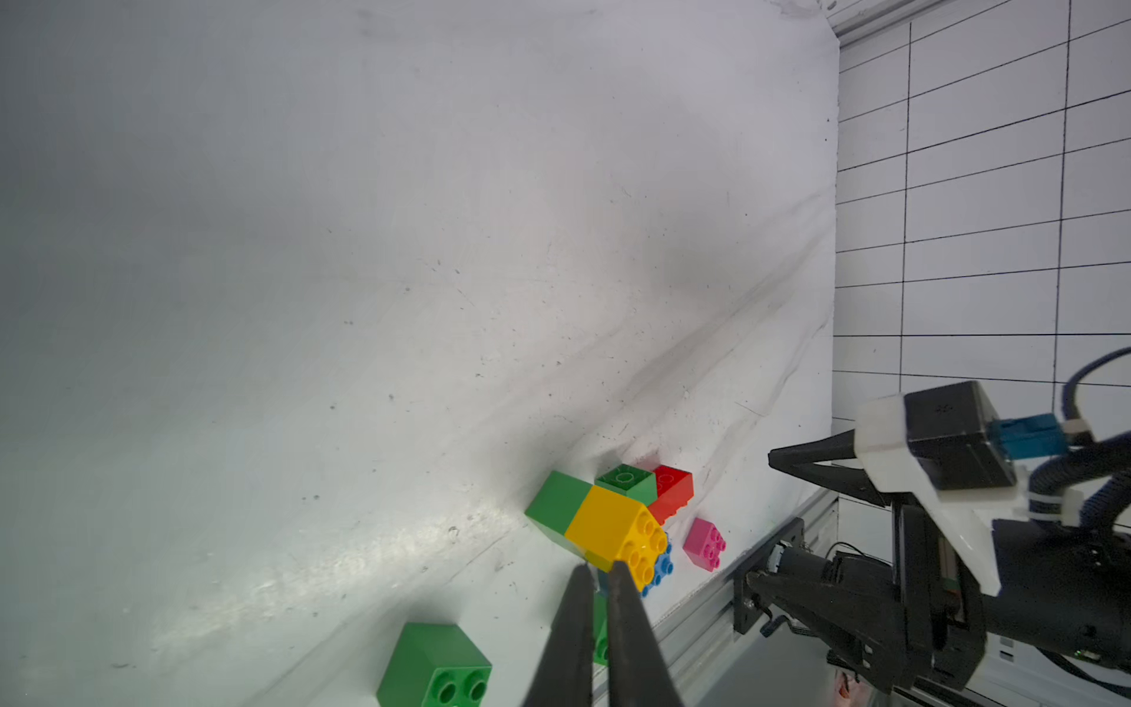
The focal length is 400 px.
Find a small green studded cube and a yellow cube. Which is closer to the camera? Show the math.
Small green studded cube: pixel (437, 671), depth ≈ 6.2 cm
Yellow cube: pixel (614, 528), depth ≈ 20.5 cm
Comparison: 6.2 < 20.5
Closer: small green studded cube
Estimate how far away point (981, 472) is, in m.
0.154
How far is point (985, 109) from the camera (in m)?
0.557
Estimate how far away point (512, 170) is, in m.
0.234
